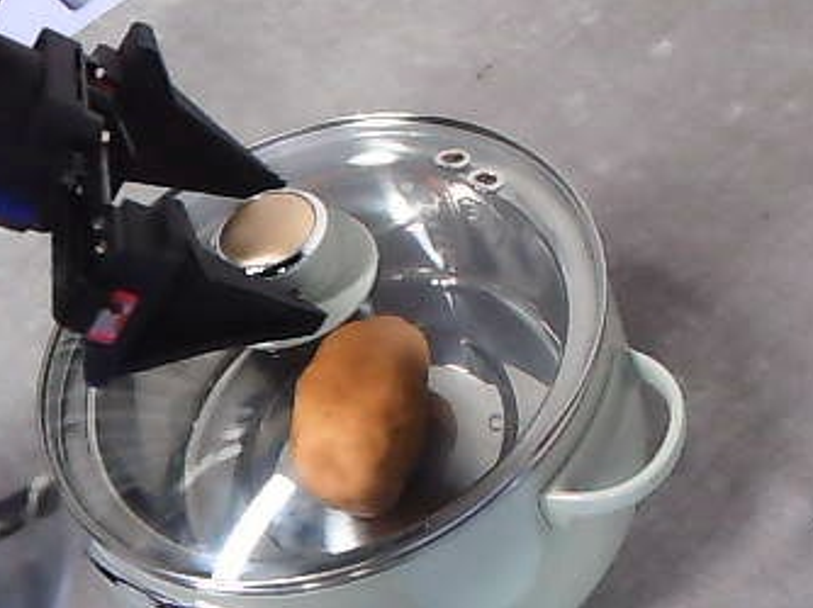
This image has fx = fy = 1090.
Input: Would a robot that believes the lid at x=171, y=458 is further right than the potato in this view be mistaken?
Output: Yes
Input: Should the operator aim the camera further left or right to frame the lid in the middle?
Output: Left
